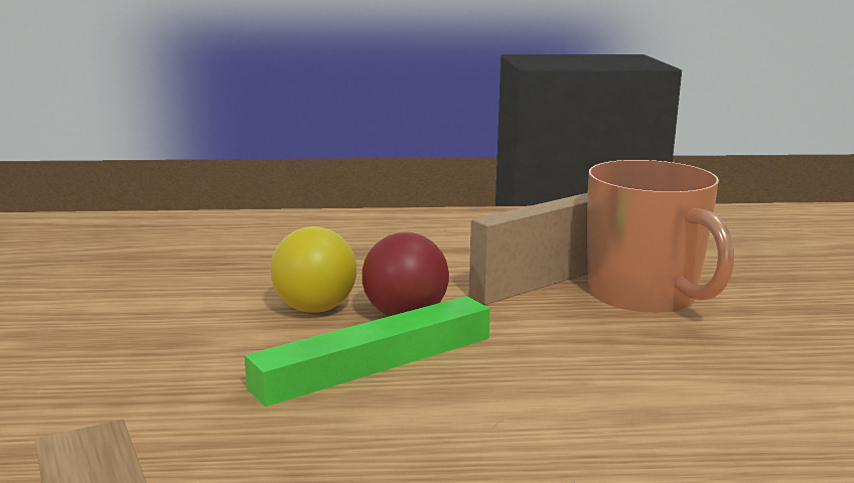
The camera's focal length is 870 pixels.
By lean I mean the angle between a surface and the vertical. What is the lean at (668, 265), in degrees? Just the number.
5
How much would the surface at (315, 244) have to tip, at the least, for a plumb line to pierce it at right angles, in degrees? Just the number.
34
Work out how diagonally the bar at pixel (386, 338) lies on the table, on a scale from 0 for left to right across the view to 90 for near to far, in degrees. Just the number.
35
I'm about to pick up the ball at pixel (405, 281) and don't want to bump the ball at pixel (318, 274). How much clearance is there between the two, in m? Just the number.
0.005
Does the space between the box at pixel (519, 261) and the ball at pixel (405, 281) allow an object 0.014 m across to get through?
Yes
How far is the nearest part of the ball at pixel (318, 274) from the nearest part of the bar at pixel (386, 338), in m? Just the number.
0.048
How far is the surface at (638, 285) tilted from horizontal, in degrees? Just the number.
84
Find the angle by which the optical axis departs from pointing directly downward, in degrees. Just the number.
71
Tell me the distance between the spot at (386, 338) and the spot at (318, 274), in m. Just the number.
0.077
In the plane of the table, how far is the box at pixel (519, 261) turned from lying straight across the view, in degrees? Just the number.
37
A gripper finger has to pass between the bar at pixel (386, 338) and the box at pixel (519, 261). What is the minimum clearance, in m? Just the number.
0.035
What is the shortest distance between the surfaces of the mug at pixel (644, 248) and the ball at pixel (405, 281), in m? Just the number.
0.104
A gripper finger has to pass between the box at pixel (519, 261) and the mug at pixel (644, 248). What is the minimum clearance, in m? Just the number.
0.004
